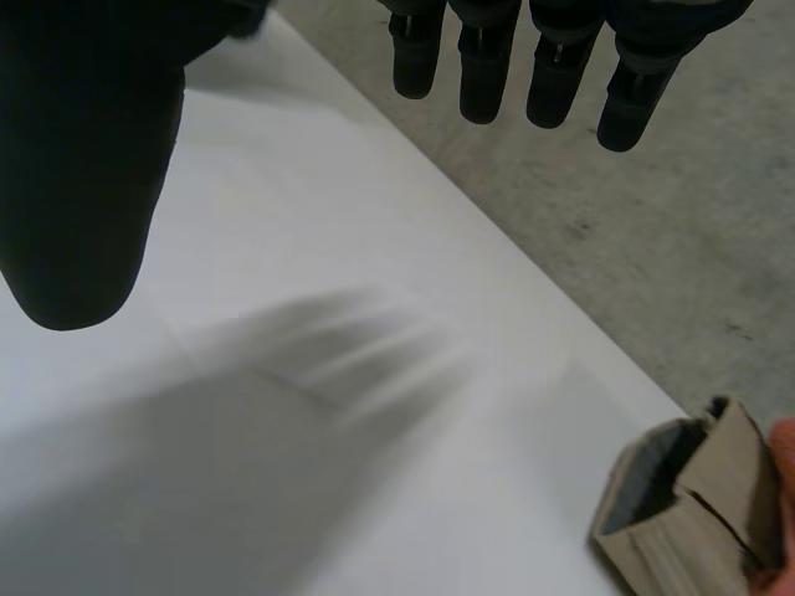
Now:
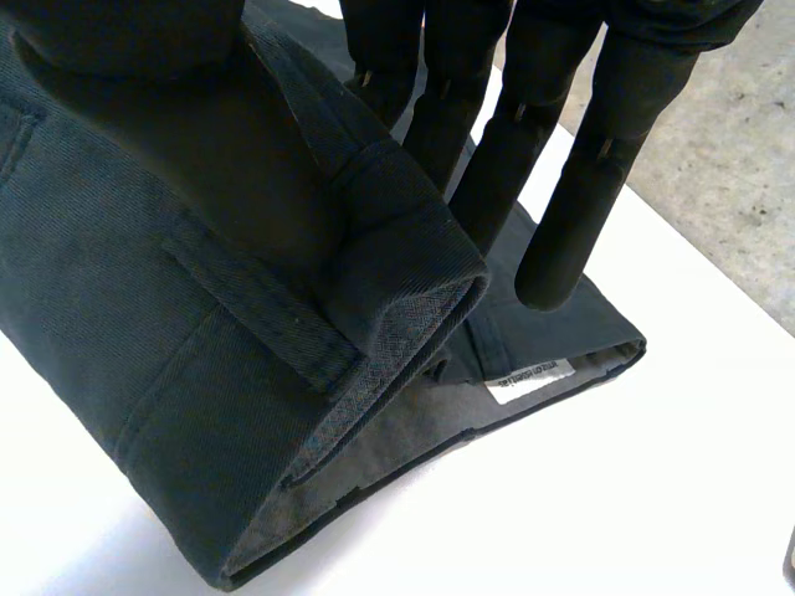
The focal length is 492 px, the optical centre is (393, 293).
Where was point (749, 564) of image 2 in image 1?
[553, 539]
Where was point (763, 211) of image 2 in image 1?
[585, 226]
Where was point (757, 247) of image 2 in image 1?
[581, 259]
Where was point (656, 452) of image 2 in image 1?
[467, 432]
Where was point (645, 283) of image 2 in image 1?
[477, 281]
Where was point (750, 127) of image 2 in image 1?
[571, 149]
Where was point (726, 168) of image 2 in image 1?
[554, 186]
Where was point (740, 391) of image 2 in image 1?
[561, 381]
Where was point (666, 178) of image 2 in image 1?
[506, 194]
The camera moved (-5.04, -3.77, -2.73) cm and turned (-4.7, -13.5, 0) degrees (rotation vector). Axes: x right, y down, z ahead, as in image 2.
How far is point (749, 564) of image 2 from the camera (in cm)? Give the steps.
In image 1: (553, 539)
Lens distortion: small
Corrected for the turn = (553, 539) rotated by (4.7, 13.5, 0) degrees = (685, 514)
Disparity in x = 685 - 749 = -64 px
Pixels from centre = 685 - 393 = 292 px
Depth = (focal length * move right - pixels from centre * move ahead) / disparity = (492 * (-5.04) - 292 * (-2.73)) / (-64) = (-2479.68 - (-797.16)) / (-64) = -1682.52 / (-64) = 26.3 cm
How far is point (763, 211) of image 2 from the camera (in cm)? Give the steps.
In image 1: (585, 226)
Lens distortion: small
Corrected for the turn = (585, 226) rotated by (4.7, 13.5, 0) degrees = (740, 172)
Disparity in y = 172 - 211 = -39 px
Pixels from centre = 172 - 293 = -121 px
Depth = (focal length * move down - pixels from centre * move ahead) / disparity = (492 * (-3.77) - (-121) * (-2.73)) / (-39) = (-1854.84 - 330.33) / (-39) = -2185.17 / (-39) = 56.0 cm
